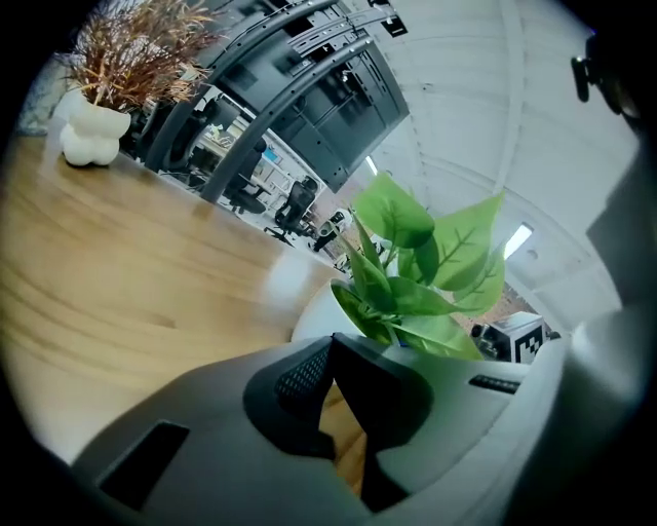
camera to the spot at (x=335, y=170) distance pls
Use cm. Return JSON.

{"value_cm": 61.7}

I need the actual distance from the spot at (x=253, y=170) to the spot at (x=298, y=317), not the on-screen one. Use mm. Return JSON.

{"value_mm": 2072}

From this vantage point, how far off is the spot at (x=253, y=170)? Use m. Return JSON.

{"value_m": 1.635}

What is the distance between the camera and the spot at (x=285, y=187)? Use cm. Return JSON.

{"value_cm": 269.1}

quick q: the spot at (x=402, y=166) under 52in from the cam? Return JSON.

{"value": false}

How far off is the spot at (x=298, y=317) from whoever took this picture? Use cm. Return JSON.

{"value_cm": 20.8}

